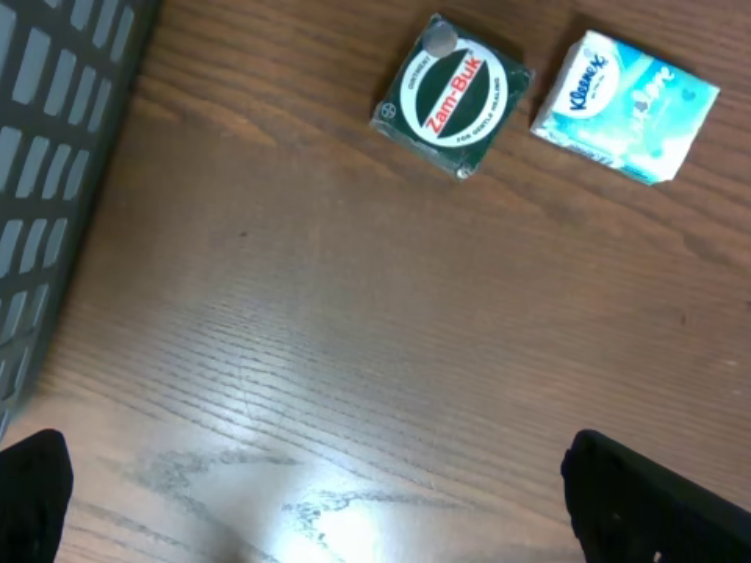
remaining fingertip advance to the green Zam-Buk tin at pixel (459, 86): 8 in
the green Zam-Buk tin left-right relation to gripper: Right
remaining stroke from fingertips to the Kleenex pack: 8 in
left-right and up-down from the gripper axis to the Kleenex pack: 6 in right, then 2 in up
